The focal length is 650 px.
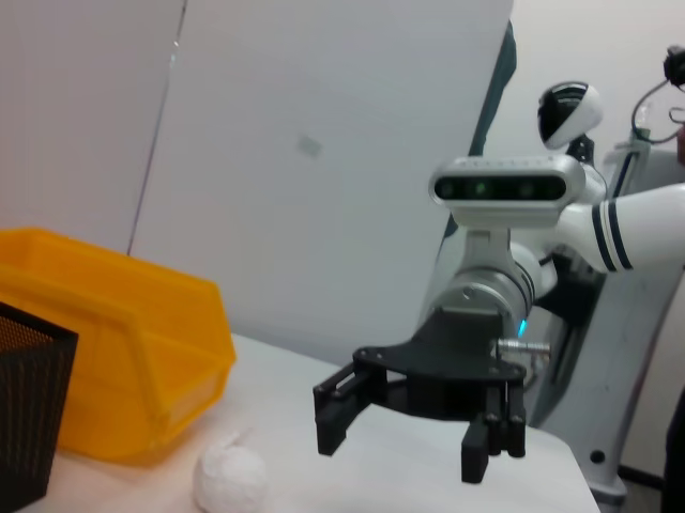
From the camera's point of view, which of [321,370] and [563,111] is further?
[563,111]

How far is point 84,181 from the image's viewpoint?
0.854 m

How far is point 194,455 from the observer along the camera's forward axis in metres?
0.517

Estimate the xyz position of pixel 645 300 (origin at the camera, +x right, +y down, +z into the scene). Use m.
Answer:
(0.924, 0.125, 1.961)

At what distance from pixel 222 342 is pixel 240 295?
0.317 metres

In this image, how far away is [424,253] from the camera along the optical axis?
2.857ft

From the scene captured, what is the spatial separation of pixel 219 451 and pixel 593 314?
1766 mm

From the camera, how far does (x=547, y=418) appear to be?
2.053 m

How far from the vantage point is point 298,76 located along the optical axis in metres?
0.842

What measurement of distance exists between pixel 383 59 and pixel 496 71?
5.71 inches

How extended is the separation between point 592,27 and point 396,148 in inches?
72.18

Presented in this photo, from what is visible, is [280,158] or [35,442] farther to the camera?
[280,158]

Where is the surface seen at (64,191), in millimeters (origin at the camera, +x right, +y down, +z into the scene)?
(-352, -88, 857)

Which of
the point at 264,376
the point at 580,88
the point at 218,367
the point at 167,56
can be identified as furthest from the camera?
the point at 580,88

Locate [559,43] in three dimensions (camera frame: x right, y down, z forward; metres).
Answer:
(0.800, -0.774, 2.354)

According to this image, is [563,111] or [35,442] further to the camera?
[563,111]

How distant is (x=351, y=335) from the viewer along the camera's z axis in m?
0.889

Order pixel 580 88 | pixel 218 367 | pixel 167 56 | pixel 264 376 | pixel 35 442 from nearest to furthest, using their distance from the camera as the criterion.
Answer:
1. pixel 35 442
2. pixel 218 367
3. pixel 264 376
4. pixel 167 56
5. pixel 580 88

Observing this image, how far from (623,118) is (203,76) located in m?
1.956

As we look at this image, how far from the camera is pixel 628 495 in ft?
7.224

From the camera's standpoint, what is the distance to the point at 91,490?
0.437 m

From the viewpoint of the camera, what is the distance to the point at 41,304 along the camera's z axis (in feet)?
1.490

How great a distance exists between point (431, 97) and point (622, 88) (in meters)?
1.801
